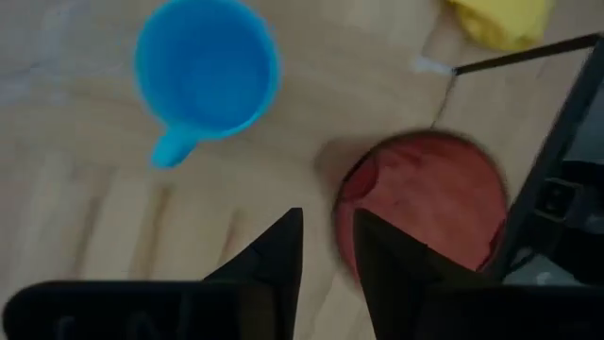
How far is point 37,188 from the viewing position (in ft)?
1.034

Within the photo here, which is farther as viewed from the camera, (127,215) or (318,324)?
(318,324)

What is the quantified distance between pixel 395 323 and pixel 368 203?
0.795ft

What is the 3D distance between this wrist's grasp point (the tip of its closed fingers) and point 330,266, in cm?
28.2

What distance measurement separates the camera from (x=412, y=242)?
7.8 centimetres

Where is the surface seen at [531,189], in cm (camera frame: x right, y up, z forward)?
(28.4, -2.0, 37.8)

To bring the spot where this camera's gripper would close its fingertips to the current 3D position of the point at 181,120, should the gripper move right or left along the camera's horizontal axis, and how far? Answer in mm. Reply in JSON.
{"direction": "left", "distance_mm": 93}

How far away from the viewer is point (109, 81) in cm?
26.8

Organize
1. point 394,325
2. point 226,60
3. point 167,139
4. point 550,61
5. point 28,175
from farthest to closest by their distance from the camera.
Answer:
point 550,61 > point 28,175 > point 226,60 > point 167,139 > point 394,325

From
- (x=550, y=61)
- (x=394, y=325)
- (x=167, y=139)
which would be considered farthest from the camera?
(x=550, y=61)

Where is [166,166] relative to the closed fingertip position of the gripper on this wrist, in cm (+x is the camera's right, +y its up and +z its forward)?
(-10.5, 2.4, 10.1)

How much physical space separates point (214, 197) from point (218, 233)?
0.227ft

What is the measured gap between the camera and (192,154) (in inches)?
11.29

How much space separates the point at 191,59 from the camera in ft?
0.846

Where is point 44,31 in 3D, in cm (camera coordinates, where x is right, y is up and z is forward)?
(-21.8, 11.9, 25.5)

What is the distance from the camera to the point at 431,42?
13.30 inches

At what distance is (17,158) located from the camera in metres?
0.308

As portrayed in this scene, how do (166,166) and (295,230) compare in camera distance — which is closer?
(295,230)

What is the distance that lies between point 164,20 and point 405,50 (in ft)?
0.701

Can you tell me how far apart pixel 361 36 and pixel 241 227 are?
0.777 ft

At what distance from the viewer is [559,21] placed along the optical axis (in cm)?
35.3

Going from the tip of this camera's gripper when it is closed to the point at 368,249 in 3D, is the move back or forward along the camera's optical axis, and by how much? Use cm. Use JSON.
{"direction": "back", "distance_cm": 2.0}

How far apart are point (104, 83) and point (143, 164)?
78 millimetres

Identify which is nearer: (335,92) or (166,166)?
(166,166)

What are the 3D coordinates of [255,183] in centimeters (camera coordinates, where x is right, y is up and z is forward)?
(-4.8, -1.0, 29.9)

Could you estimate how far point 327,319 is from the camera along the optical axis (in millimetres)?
387

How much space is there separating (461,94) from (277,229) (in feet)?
1.130
